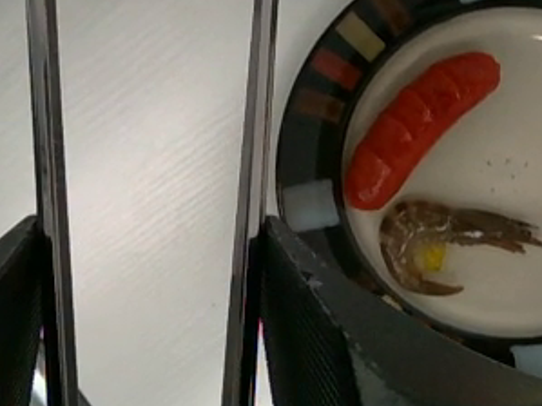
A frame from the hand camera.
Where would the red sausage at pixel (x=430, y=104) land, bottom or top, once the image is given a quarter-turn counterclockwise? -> top
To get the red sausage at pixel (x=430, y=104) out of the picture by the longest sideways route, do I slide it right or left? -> left
